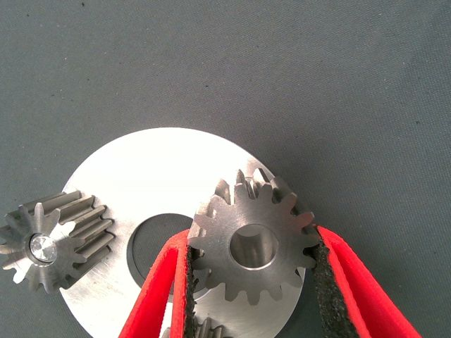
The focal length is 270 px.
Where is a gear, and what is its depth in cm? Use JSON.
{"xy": [57, 239], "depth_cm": 11.6}
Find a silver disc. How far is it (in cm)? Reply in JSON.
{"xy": [151, 172], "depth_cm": 13.8}
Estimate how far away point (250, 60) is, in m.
0.14
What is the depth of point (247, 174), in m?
0.14
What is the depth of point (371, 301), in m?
0.07
